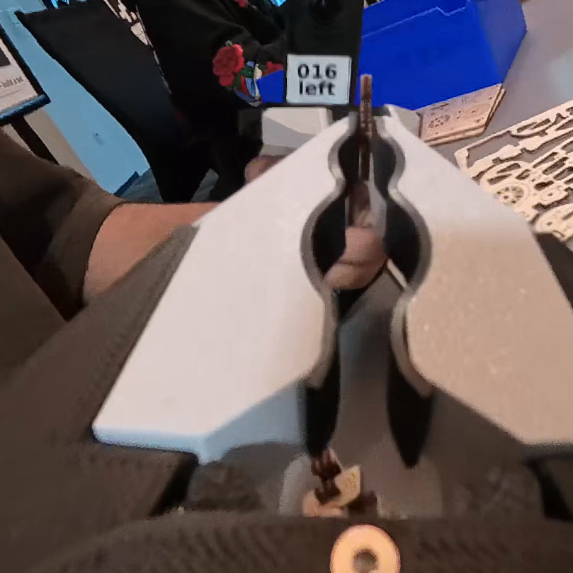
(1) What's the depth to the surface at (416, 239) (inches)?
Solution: 3.8 inches
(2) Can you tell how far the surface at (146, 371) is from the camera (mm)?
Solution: 78 millimeters
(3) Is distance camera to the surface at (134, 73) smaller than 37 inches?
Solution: no
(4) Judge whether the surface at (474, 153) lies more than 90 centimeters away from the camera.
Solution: no
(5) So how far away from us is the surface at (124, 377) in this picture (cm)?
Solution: 7.8 centimeters
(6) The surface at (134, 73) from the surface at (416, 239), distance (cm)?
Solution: 141.3 centimeters
